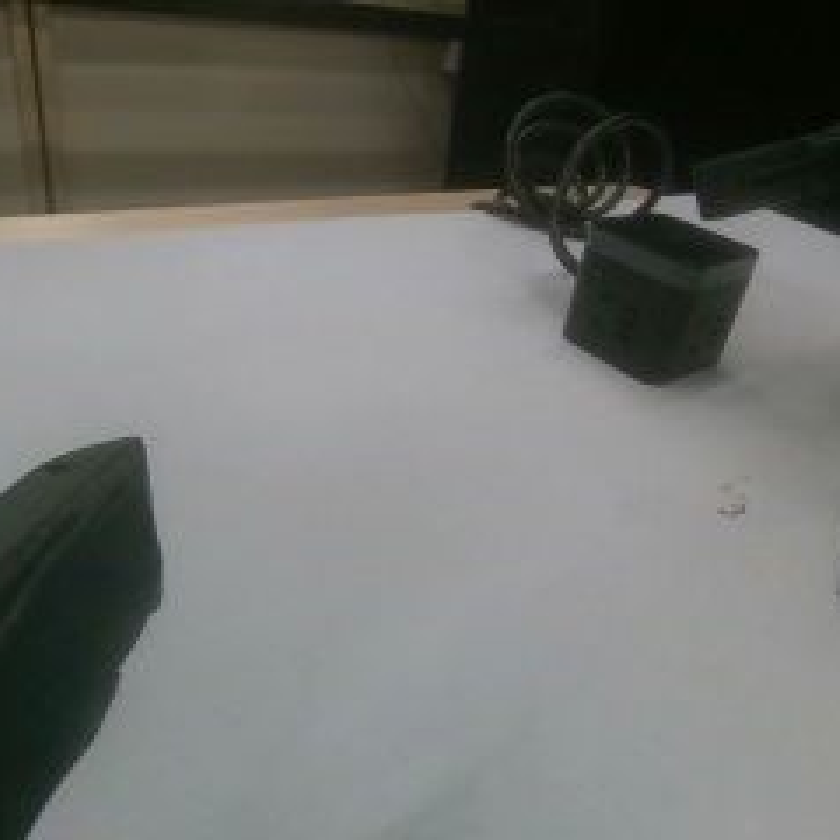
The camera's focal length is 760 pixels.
- the black box width: 0.074m
